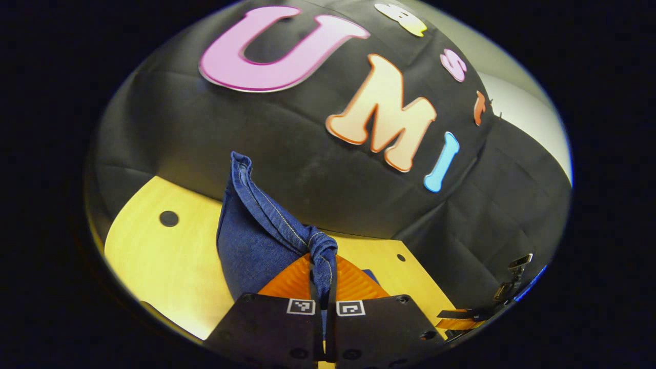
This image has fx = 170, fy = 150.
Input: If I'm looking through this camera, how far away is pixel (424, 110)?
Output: 377 millimetres
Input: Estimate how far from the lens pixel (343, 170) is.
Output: 408 millimetres
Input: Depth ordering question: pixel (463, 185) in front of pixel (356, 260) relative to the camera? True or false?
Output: false
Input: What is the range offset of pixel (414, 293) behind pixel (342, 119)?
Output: 82 millimetres
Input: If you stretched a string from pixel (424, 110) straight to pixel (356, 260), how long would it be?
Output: 575 millimetres
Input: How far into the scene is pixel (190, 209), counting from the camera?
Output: 307 millimetres
